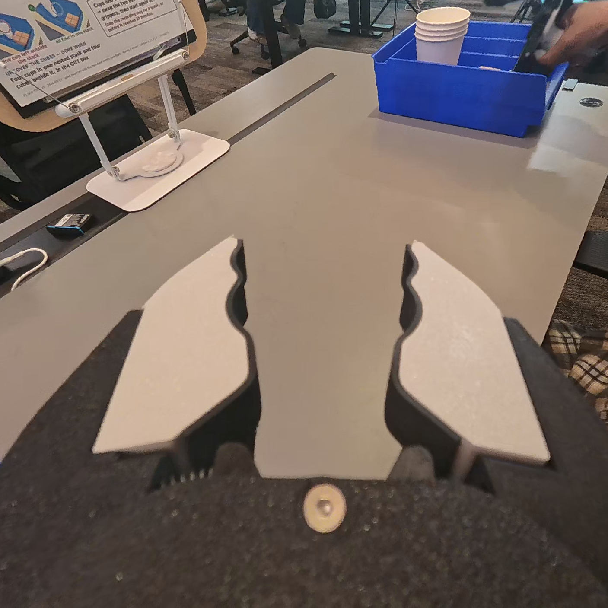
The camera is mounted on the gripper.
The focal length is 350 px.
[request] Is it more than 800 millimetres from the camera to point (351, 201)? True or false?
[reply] false
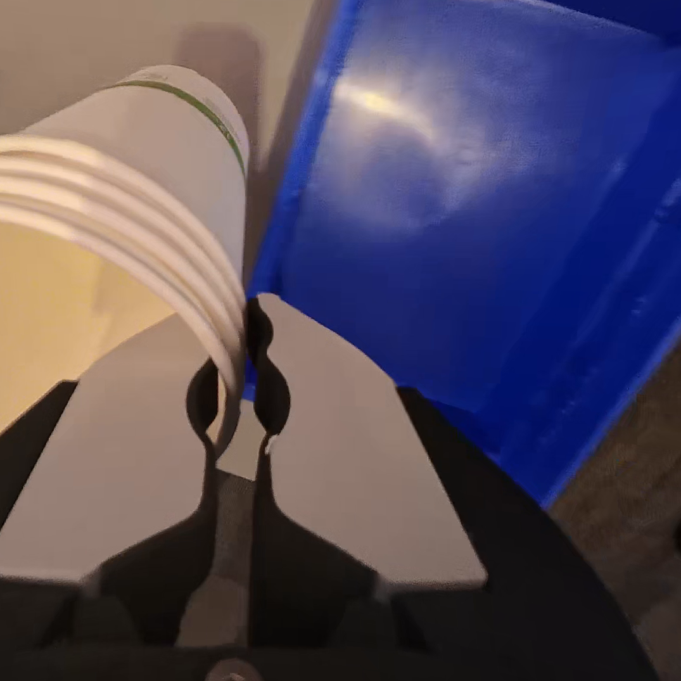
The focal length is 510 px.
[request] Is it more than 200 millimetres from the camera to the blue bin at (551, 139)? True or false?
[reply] true
